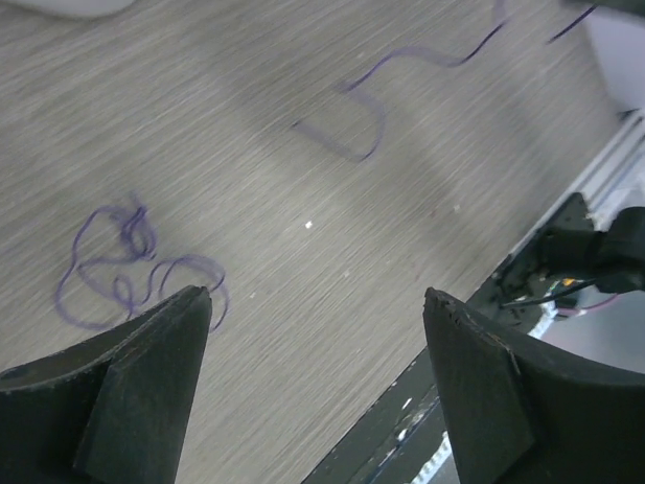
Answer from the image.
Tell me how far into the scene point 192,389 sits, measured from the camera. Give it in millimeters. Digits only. 128
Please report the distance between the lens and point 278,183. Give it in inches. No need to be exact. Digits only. 14
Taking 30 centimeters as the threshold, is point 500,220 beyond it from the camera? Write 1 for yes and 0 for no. 1
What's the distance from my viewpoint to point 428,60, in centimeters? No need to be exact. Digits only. 43
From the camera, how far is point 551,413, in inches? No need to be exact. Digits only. 3
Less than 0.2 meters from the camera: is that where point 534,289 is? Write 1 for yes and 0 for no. 0
